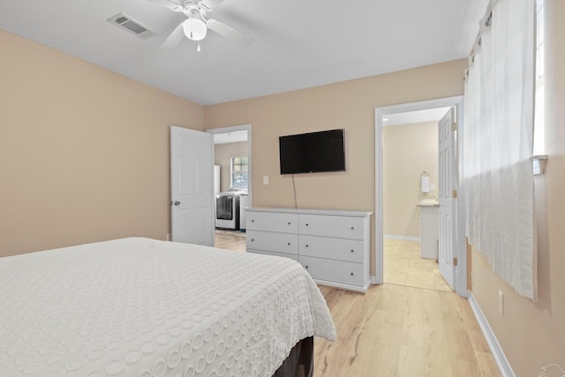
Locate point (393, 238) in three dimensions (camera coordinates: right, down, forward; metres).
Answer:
(2.22, 1.00, 5.96)

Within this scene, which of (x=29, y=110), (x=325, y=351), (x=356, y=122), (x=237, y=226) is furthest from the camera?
(x=237, y=226)

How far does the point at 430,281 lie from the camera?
134 inches

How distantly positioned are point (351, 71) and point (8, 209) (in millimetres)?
3521

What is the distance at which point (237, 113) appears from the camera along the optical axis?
13.8 ft

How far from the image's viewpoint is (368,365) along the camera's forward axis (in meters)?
1.86

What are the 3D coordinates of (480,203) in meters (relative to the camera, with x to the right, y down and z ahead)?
(1.36, 0.10, 2.06)

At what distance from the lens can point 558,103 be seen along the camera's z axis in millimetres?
1117

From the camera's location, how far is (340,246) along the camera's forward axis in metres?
3.16

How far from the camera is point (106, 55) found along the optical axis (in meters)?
2.66

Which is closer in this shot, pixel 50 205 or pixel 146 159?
pixel 50 205

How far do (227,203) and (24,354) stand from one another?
6294 mm

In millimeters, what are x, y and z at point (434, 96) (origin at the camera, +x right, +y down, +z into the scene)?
(1588, -972, 3061)

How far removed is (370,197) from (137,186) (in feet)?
9.14

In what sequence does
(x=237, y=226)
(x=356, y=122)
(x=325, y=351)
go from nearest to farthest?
(x=325, y=351), (x=356, y=122), (x=237, y=226)

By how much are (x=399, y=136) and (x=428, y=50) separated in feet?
11.1

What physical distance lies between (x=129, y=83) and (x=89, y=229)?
1.73m

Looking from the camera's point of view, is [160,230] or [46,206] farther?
[160,230]

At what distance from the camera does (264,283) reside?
3.99ft

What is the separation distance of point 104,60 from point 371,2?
2.56 m

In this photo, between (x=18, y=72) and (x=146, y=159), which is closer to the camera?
(x=18, y=72)

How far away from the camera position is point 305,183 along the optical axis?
3.75 metres

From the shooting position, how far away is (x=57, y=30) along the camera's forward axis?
220 cm
